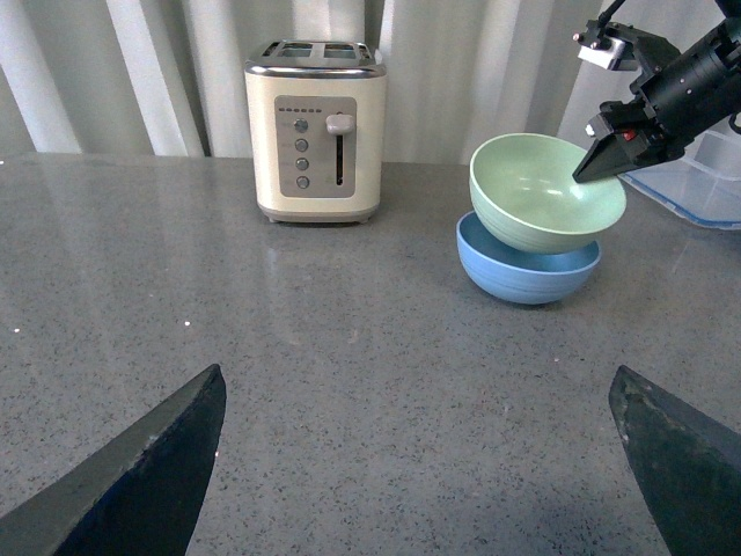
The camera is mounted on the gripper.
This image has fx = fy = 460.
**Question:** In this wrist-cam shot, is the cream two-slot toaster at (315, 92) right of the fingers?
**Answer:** nope

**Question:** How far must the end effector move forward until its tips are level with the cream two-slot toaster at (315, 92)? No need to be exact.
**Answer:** Approx. 17 inches.

